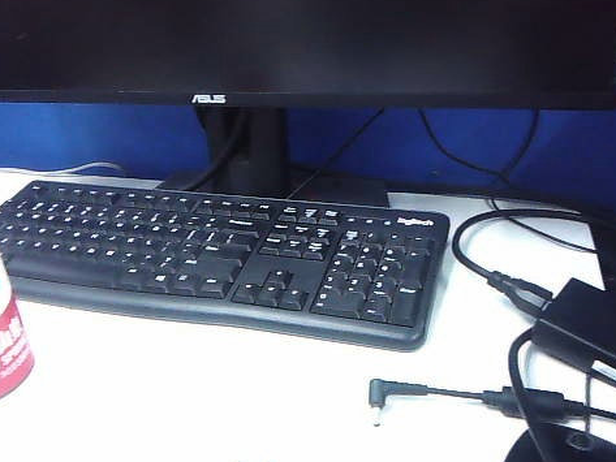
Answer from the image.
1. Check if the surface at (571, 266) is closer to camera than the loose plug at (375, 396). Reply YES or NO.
NO
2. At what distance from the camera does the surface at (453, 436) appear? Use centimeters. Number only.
34.7
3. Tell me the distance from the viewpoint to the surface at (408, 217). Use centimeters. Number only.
51.0
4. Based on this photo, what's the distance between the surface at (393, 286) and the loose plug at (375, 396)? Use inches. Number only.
4.1
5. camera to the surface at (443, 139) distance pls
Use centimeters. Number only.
61.0
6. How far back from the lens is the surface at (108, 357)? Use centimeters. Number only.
43.4
